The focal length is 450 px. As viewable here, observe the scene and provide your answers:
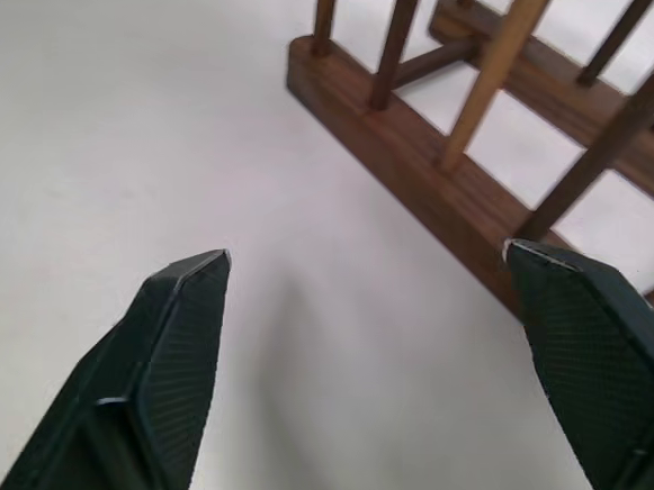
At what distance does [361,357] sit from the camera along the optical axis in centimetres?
14.1

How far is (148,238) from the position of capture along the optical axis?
0.507 feet

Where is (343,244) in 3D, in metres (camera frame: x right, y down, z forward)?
(0.006, 0.000, 0.168)

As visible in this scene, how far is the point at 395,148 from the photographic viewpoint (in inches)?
6.76

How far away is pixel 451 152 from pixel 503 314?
6.0 centimetres

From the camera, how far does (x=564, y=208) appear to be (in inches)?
5.08

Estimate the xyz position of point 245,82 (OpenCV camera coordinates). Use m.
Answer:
(-0.039, -0.078, 0.212)

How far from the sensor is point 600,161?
0.374 ft

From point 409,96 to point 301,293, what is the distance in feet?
0.40

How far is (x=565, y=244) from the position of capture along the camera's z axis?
0.15 m

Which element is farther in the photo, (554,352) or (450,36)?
(450,36)

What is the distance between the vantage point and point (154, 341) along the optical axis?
0.06 m

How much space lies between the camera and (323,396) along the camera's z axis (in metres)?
0.13

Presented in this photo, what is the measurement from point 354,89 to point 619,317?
0.476 ft

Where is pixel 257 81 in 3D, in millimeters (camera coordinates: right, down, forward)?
(-34, -79, 214)

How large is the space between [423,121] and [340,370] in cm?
10.3

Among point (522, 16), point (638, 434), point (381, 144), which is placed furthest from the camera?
point (381, 144)

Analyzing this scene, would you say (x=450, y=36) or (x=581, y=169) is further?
(x=450, y=36)

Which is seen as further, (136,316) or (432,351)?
(432,351)

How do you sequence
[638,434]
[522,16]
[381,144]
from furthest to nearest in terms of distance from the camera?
[381,144] → [522,16] → [638,434]

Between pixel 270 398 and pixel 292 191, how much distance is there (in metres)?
0.08

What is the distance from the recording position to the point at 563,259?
0.266ft
